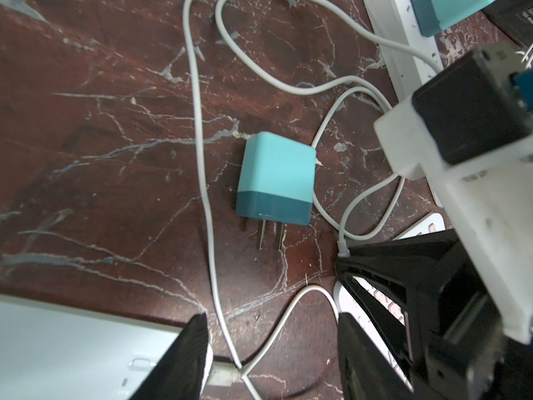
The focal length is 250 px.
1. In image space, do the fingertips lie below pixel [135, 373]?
No.
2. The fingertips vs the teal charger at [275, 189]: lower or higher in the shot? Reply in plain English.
The fingertips are lower in the shot.
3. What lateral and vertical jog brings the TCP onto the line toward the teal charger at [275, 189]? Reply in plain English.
The alignment correction needed for the teal charger at [275, 189] in the tool frame is 3 millimetres right and 24 millimetres up.
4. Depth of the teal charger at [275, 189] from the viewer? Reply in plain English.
The distance from the camera to the teal charger at [275, 189] is 135 millimetres.
